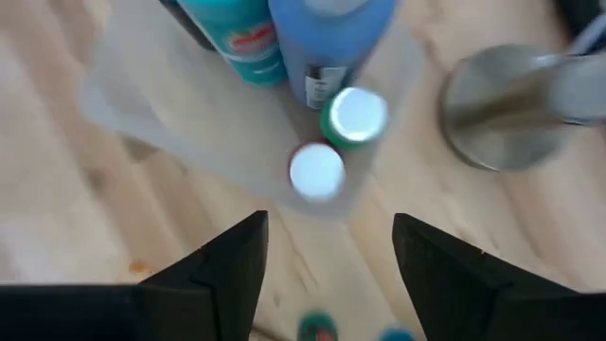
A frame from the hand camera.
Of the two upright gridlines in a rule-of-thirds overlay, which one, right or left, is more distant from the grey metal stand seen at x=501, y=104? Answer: left
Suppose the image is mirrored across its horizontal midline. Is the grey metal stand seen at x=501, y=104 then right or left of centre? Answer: right
